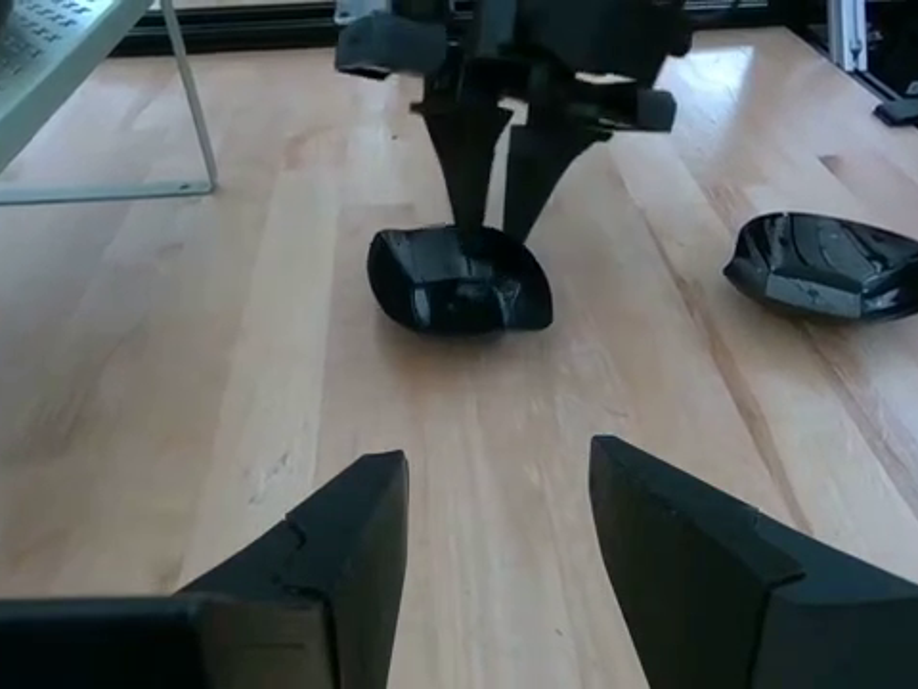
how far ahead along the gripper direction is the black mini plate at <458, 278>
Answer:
Around 18.7 cm
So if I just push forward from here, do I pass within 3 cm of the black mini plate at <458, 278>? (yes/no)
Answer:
Yes
